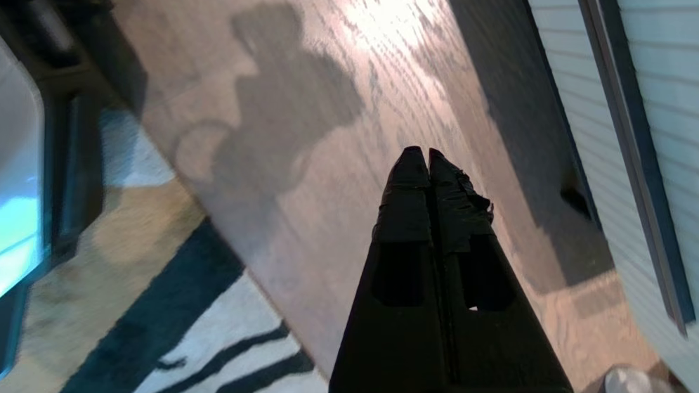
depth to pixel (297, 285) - 65.2 centimetres.
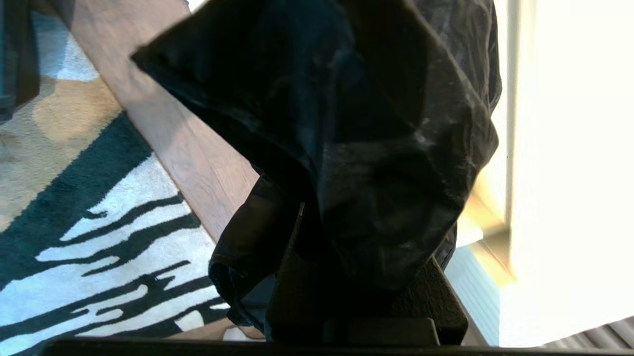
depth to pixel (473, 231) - 35.8 centimetres.
